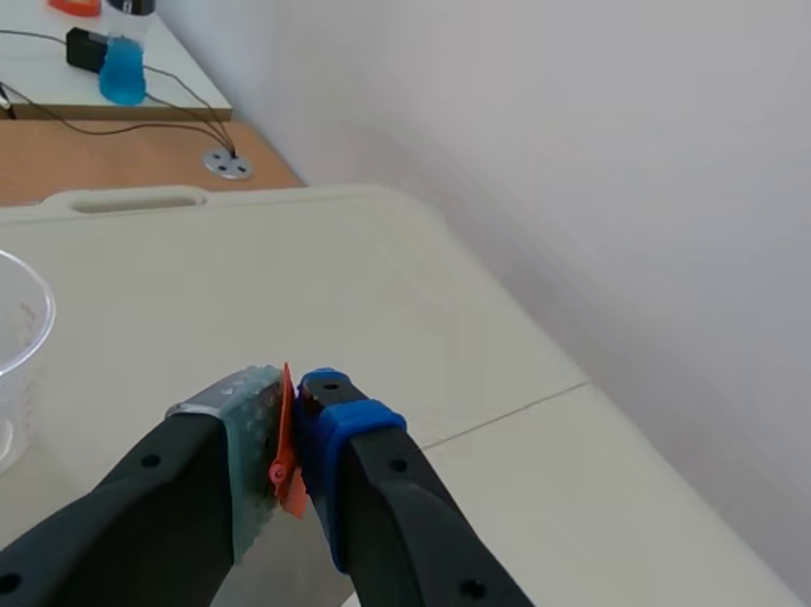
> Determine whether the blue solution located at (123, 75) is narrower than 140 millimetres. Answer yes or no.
yes
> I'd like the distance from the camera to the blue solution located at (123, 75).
912 millimetres
